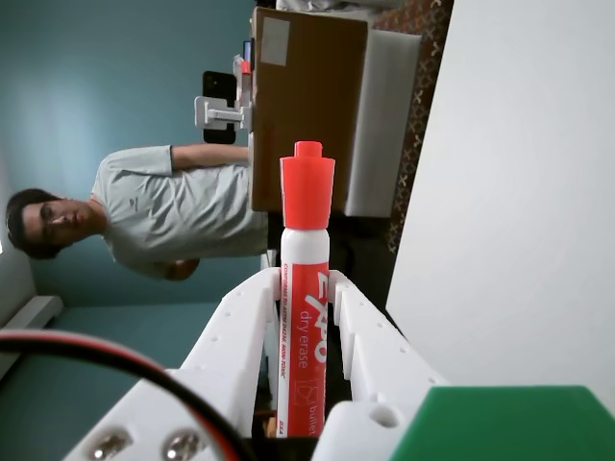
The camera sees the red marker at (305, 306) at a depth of 14.0 centimetres.
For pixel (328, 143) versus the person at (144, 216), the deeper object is the person at (144, 216).
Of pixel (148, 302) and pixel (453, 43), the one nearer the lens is pixel (453, 43).
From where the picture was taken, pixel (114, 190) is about 117.5 centimetres away.
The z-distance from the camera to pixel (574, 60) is 24.5 centimetres.
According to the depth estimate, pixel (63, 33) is 244.4 centimetres from the camera.
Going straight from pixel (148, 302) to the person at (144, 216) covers 265.4 centimetres.
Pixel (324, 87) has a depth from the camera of 97.4 centimetres.
